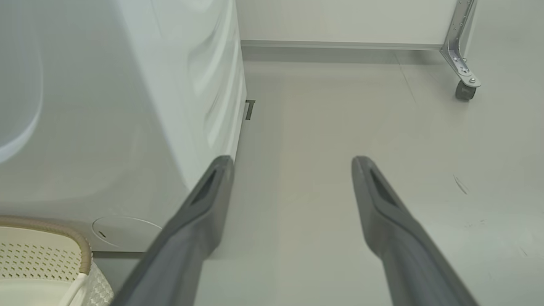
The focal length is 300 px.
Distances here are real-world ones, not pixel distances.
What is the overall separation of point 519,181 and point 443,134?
0.168 m

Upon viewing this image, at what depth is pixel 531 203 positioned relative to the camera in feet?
1.769

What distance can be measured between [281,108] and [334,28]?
10.93 inches

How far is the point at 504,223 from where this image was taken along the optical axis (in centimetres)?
51.6

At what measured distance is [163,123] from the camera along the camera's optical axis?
279mm

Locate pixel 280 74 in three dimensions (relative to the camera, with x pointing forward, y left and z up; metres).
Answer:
(0.857, -0.027, 0.222)

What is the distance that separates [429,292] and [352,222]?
0.484 metres

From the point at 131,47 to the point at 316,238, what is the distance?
1.319 ft

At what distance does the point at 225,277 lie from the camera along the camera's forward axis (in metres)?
0.467

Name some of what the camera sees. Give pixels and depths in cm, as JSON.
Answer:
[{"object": "washing machine", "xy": [132, 70], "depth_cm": 23.4}, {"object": "castor wheel", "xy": [466, 92], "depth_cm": 73.9}]

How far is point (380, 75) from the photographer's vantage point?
0.848 metres

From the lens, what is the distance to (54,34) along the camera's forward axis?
0.701ft

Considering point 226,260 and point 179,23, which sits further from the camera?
point 226,260

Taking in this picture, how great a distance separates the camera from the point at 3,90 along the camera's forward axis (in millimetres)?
274

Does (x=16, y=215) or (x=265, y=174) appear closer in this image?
(x=16, y=215)

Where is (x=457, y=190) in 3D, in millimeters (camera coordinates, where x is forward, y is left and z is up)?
(568, -351, -72)

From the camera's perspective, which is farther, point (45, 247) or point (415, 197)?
point (415, 197)

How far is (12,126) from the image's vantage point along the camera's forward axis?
30.4 centimetres
